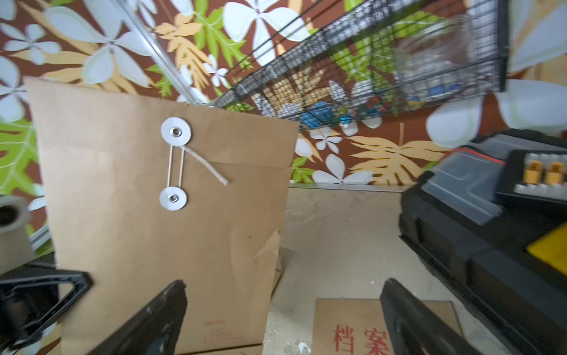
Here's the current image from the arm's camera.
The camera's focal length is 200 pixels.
Give me the fingertip distance to the paper seen at (140, 245). Reply in plain English. 184 millimeters from the fingertips.
How far are the gripper fingertips from the black toolbox seen at (469, 245)? Reply in plain English. I estimate 238 millimeters.
